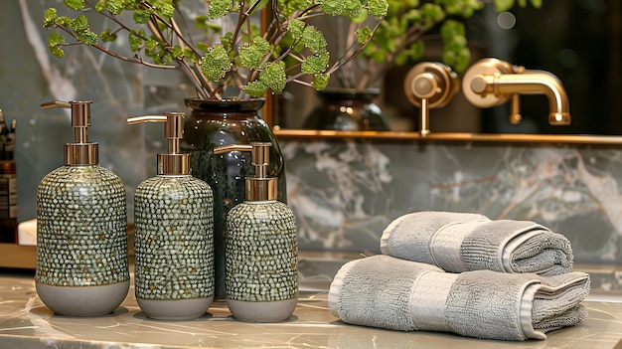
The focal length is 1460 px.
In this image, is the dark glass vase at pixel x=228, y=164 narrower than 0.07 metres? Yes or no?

no

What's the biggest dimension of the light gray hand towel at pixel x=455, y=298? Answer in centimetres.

22 centimetres

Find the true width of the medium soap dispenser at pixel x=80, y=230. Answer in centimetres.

8 centimetres

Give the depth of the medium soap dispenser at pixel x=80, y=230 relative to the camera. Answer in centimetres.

133 centimetres

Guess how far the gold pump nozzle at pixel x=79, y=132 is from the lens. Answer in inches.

53 inches

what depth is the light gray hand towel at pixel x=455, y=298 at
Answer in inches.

50 inches

